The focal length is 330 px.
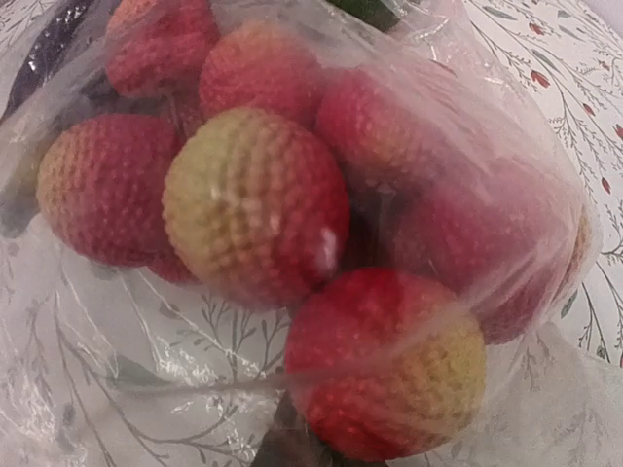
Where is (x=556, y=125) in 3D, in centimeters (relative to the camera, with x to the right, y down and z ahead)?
(14.1, -6.2, 15.0)

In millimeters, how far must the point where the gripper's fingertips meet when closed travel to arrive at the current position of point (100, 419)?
86

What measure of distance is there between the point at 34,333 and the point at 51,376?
0.021 metres

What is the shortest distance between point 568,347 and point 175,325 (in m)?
0.160

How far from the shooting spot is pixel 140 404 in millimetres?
100

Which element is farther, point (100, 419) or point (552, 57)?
point (552, 57)

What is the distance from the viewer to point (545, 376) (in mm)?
103

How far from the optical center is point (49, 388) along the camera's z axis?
98 millimetres

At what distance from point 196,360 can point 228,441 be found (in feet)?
0.102

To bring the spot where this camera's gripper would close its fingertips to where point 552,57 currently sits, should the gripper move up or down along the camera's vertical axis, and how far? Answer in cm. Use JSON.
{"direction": "up", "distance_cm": 17.9}

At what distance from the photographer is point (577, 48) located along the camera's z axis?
18.6cm

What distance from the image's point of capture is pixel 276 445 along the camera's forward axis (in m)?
0.064

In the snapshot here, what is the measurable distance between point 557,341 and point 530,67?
0.171 metres

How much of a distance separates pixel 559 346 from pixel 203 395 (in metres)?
0.142

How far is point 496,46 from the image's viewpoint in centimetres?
17.3

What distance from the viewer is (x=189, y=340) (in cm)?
10.9

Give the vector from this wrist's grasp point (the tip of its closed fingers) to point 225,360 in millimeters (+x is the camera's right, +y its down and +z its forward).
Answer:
(-32, -7, 14)

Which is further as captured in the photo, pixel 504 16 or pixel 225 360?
pixel 504 16

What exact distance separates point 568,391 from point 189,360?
6.04 inches

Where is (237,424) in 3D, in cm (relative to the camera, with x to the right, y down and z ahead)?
(-2.6, 6.7, 9.9)

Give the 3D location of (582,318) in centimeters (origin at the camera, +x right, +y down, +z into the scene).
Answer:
(12.1, 3.9, 11.1)

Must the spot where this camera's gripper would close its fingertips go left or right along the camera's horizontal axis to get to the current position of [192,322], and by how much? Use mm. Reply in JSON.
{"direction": "left", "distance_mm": 45}

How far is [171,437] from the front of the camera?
9.6 centimetres

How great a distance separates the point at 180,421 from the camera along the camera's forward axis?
9.8 centimetres
